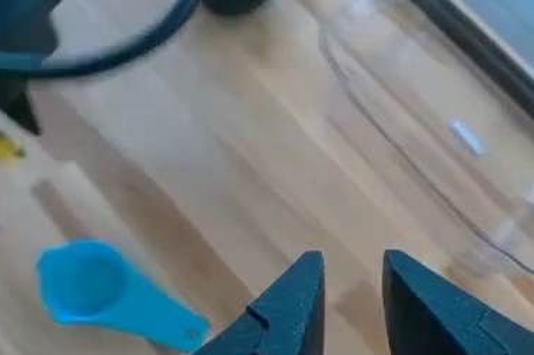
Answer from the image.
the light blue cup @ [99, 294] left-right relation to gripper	left
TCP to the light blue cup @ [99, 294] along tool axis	21.5 centimeters
